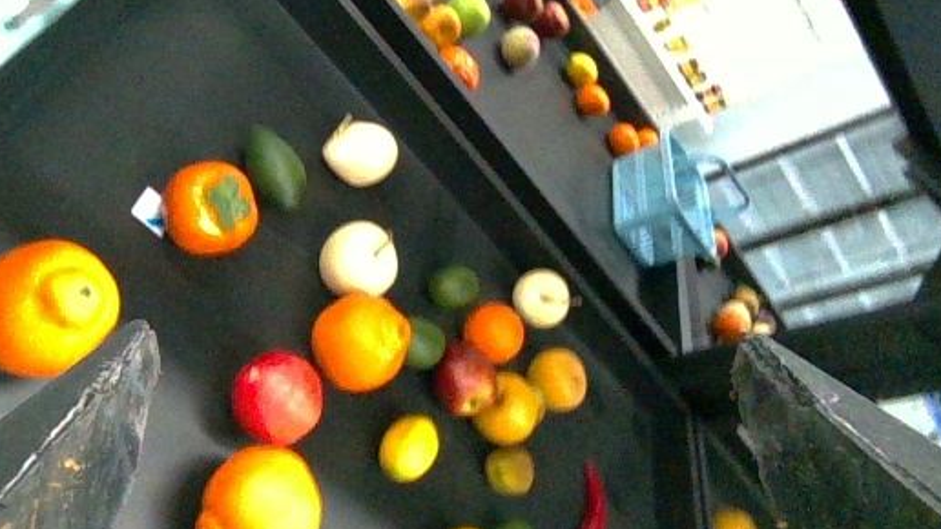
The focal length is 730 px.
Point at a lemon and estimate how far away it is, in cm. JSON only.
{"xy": [409, 446], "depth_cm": 74.1}
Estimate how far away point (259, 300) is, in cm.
72.5
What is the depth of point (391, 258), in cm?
80.4
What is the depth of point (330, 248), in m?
0.791
